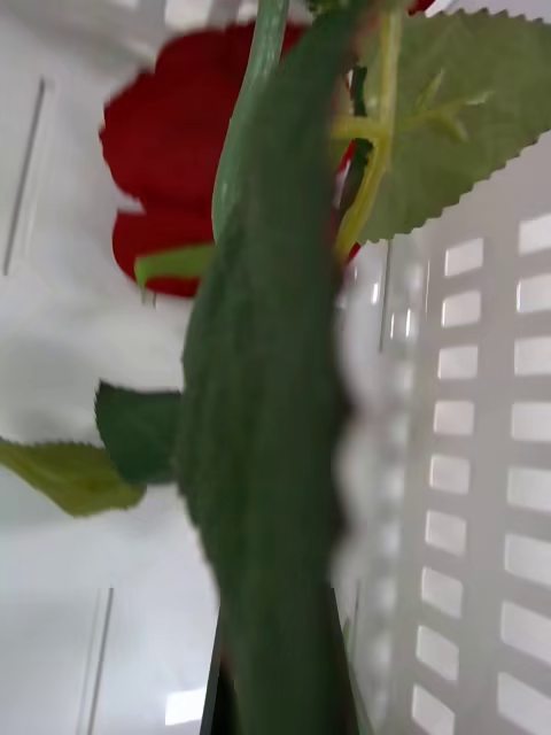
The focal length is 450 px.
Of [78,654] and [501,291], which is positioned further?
[501,291]

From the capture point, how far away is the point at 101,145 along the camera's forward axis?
0.16 metres

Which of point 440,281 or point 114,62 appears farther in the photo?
point 440,281

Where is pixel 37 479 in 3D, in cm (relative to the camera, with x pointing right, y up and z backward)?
(-7.2, -3.4, -13.8)

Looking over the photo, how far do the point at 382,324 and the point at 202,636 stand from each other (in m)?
0.15

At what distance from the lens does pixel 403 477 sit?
20.7cm

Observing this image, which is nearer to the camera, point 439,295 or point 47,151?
point 47,151

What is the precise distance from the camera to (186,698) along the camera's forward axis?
163mm

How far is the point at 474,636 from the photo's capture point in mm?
177

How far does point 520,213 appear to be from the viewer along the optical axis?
0.604 ft

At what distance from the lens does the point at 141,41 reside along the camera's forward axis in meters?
0.17

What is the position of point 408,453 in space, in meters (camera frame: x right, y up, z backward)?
(0.065, -0.039, -0.211)

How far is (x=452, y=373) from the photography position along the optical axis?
20.6cm

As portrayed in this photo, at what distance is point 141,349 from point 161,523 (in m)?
0.06

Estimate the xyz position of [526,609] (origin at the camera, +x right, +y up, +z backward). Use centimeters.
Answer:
(9.5, -8.9, -16.5)

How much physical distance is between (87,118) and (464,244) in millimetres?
168

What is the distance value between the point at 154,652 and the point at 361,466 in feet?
0.35

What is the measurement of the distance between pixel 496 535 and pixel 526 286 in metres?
0.10

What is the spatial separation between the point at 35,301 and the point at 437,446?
0.574 ft

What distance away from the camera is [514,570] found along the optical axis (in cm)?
17.1

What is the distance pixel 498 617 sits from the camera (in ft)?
0.56
